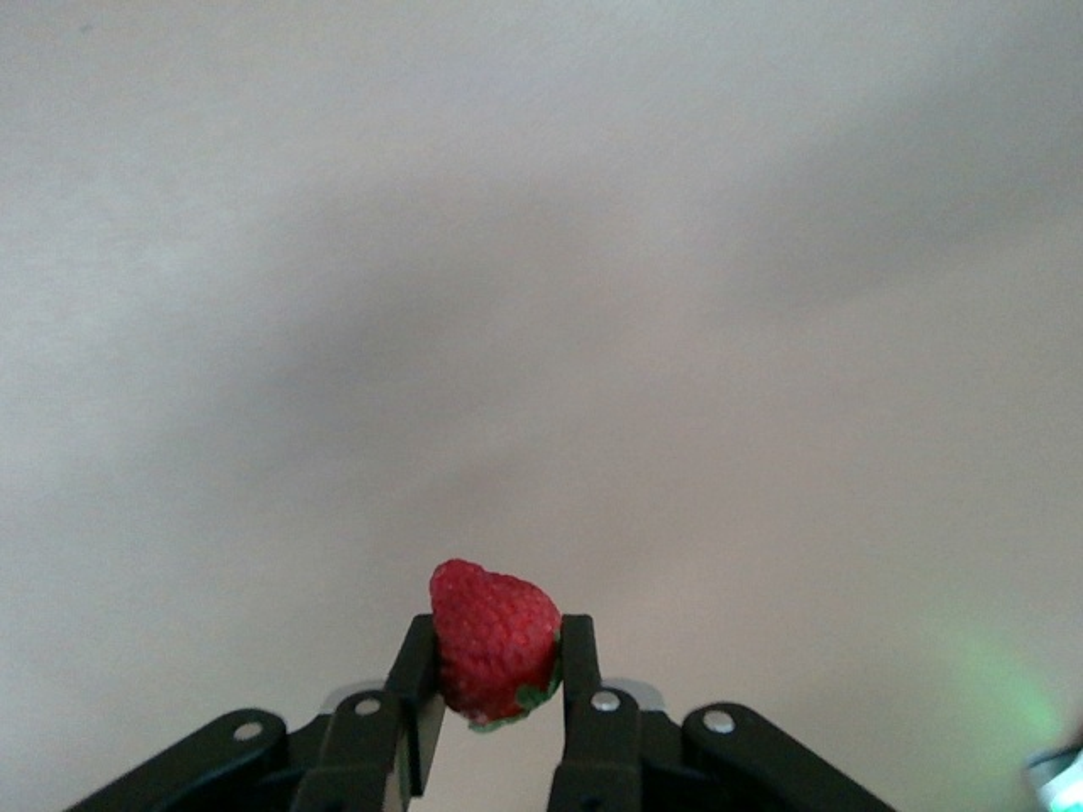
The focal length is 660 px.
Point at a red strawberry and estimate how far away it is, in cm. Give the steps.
Pixel: (498, 625)
Edge pixels: (492, 574), (508, 720)
Apparent size = √((508 - 492)² + (720 - 574)²) = 147 px
Actual size ≈ 3.1 cm
Distance from the camera = focal length · actual size / apparent size = 660 · 3.1 / 147 = 13.9 cm
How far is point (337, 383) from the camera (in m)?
0.316
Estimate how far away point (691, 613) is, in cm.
39.0
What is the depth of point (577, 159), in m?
0.273
